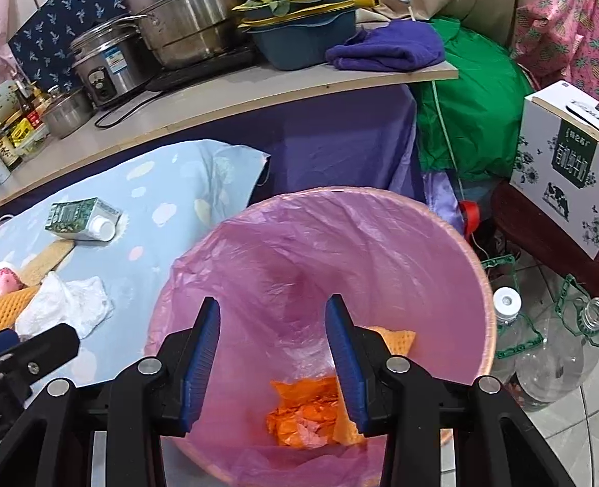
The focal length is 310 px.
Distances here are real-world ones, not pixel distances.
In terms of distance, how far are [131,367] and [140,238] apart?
1.003 ft

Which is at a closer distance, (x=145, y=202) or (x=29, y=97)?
(x=145, y=202)

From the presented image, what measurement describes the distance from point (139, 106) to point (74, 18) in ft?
2.197

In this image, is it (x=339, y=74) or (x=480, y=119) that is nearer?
(x=339, y=74)

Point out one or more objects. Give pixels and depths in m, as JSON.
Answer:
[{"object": "pink-lined bin", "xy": [423, 242], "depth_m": 0.247}]

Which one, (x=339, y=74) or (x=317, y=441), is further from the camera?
(x=339, y=74)

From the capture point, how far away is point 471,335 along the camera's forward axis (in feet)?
0.608

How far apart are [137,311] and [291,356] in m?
0.189

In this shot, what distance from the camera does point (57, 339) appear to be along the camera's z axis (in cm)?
11.3

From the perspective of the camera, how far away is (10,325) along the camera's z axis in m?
0.236

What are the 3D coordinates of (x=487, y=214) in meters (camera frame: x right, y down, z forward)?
(0.468, -0.064, 0.682)

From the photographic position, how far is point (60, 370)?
23.1 centimetres

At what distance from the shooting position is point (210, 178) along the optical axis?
444mm

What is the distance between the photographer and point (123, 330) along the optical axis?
259 millimetres

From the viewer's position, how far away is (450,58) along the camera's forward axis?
538mm

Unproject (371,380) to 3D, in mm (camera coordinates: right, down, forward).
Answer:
(20, 37, 78)

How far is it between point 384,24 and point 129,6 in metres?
0.643

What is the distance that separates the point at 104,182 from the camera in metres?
0.466
